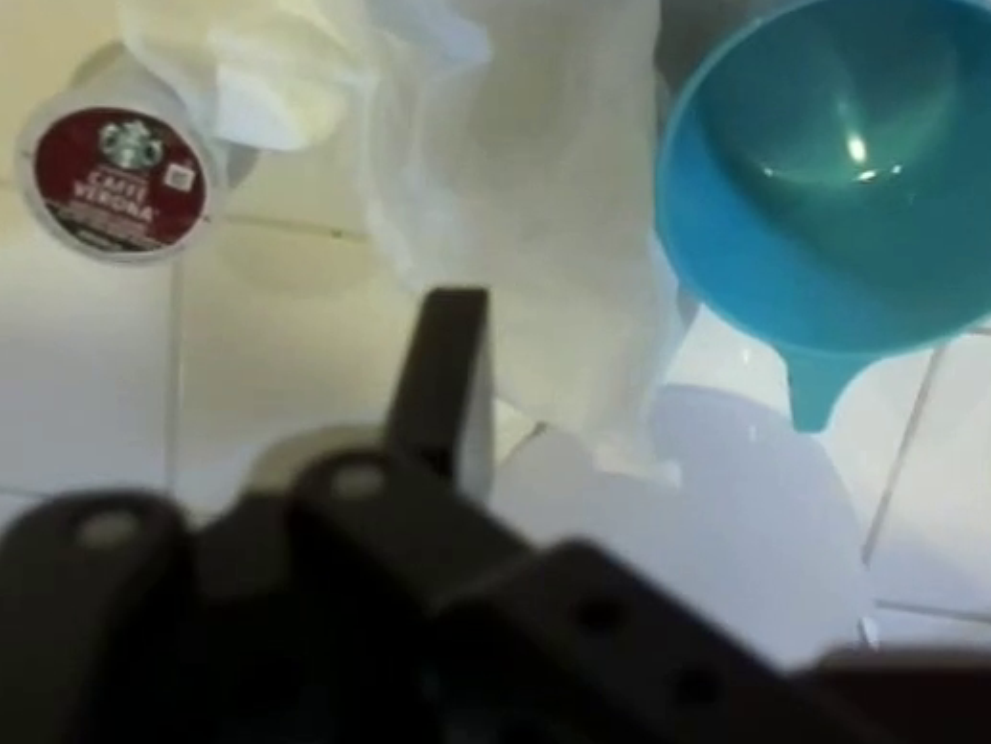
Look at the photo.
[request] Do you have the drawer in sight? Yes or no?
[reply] no
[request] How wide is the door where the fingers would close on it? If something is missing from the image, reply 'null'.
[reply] null
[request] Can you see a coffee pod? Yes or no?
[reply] yes
